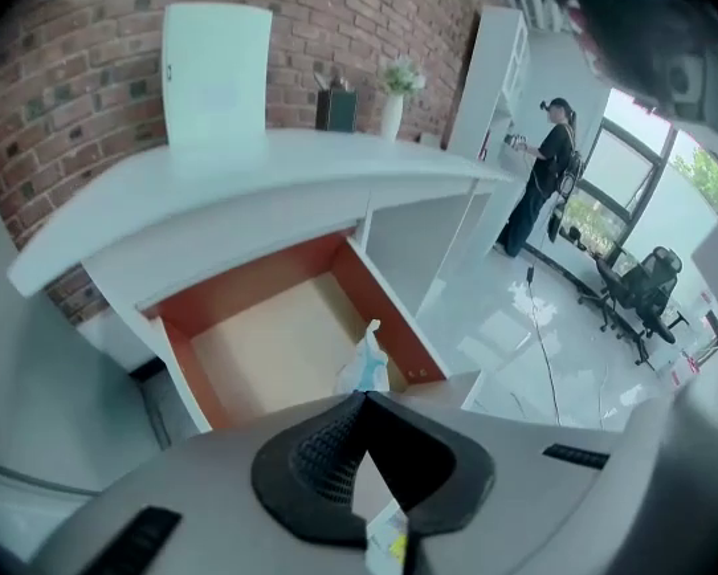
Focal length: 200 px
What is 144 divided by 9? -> 144 divided by 9 is 16.
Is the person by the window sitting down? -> No, they're standing.
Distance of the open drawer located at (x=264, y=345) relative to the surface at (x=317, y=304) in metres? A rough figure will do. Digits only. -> 0.11
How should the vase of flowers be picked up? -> Gently, upright, by the vase's body.
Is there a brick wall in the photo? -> Yes, there is a brick wall behind the white counter.
